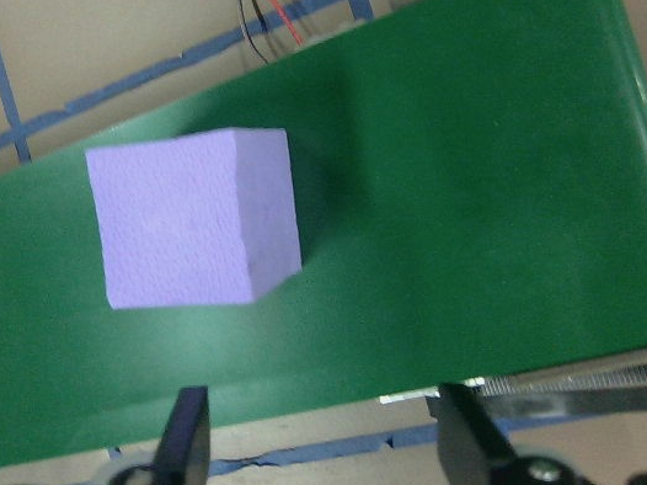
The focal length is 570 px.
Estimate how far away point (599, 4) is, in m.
0.207
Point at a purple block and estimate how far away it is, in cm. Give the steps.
Location: (192, 233)
Opposite edges: (100, 236), (294, 207)
Size in pixels = √((294 − 100)² + (236 − 207)²) = 196 px
Physical size ≈ 8.0 cm
Distance = focal length × physical size / size in pixels = 570 × 8.0 / 196 = 23.3 cm
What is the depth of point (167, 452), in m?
0.118
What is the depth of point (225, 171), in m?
0.206
